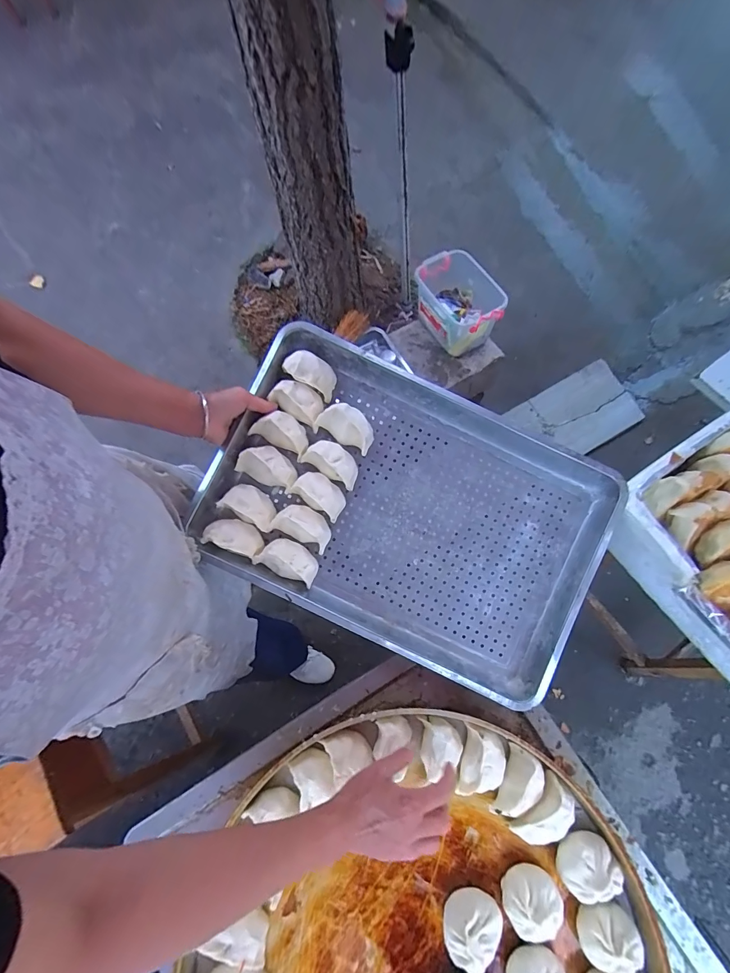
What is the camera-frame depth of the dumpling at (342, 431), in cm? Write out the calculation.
Edges: (319, 415), (372, 443)
Physical size parallel to the image plane ≈ 9.6 cm
Size in pixels = √((372 - 319)² + (443 - 415)²) = 60 px
Focal length ≈ 380 px
Depth = focal length · physical size / size in pixels = 380 · 9.6 / 60 = 60.8 cm
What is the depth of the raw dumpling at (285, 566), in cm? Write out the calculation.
Edges: (263, 547), (317, 574)
Physical size parallel to the image plane ≈ 9.2 cm
Size in pixels = √((317 - 263)² + (574 - 547)²) = 60 px
Depth = focal length · physical size / size in pixels = 380 · 9.2 / 60 = 58.3 cm
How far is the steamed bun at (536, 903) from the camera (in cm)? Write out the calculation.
Edges: (532, 864), (532, 943)
Physical size parallel to the image plane ≈ 9.6 cm
Size in pixels = 943 - 864 = 79 px
Depth = focal length · physical size / size in pixels = 380 · 9.6 / 79 = 46.2 cm
